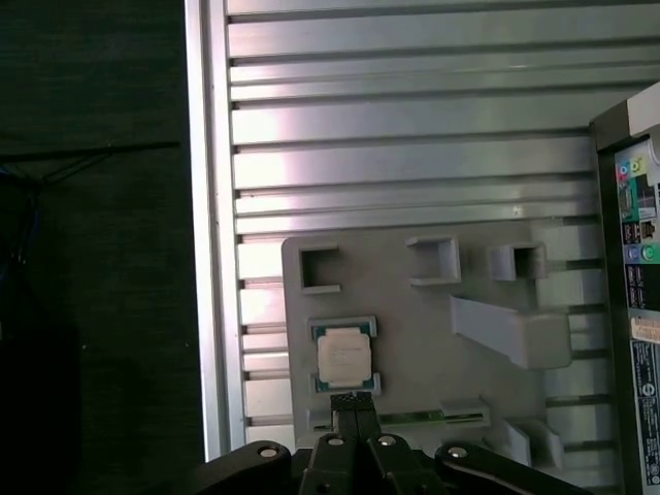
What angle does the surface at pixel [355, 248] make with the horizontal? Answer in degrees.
approximately 1 deg
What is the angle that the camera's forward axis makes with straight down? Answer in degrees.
approximately 3 deg
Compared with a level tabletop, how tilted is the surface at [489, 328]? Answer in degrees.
approximately 90 deg
